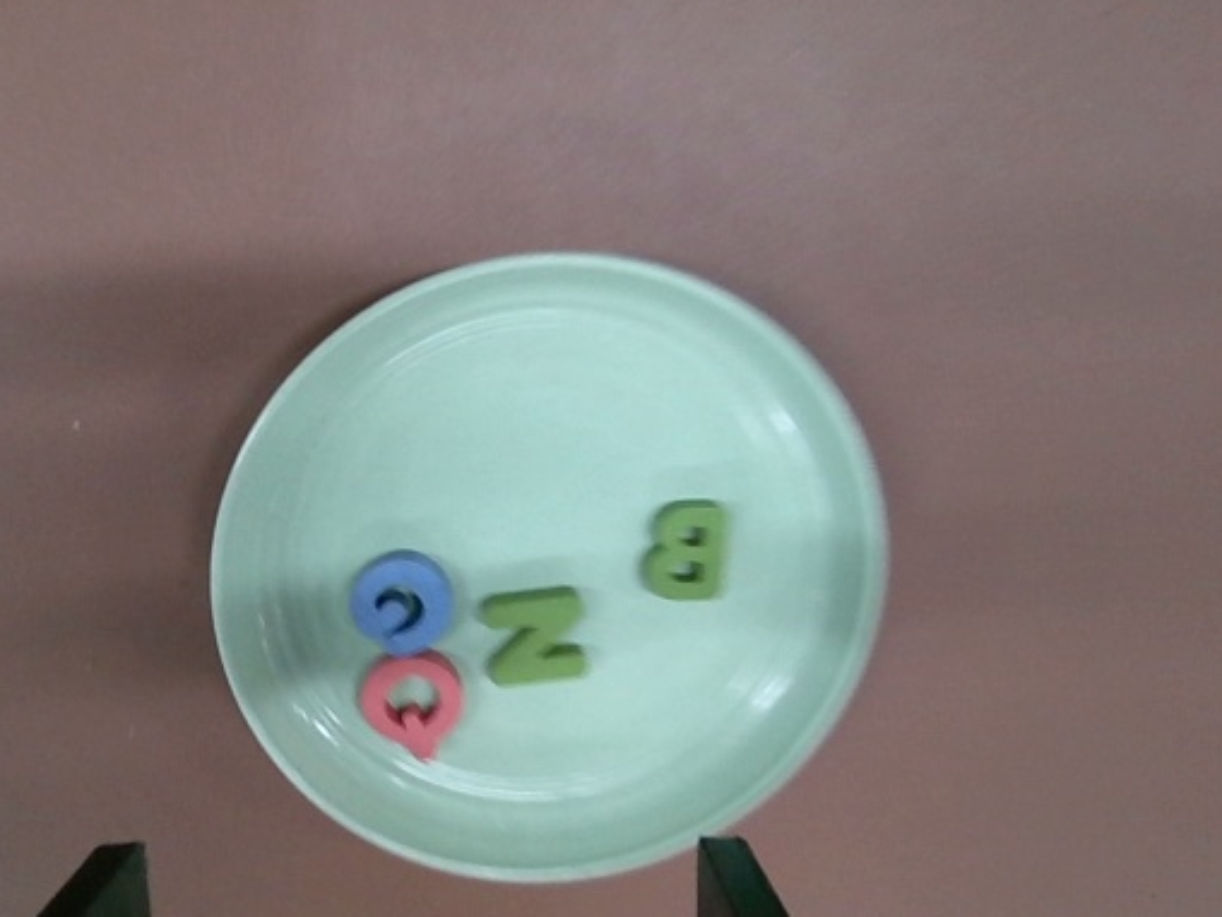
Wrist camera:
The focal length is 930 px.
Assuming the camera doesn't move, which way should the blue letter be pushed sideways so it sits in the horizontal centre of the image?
right
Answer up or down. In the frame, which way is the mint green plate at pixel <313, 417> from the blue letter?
up
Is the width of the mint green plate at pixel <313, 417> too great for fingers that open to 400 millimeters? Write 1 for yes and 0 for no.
0
